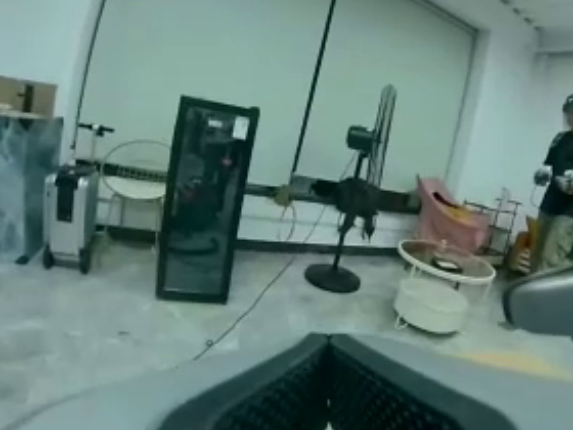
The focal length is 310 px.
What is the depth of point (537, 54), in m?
3.391
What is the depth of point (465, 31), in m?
3.160
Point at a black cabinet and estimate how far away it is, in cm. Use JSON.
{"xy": [207, 199], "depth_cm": 149.3}
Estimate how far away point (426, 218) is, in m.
2.710
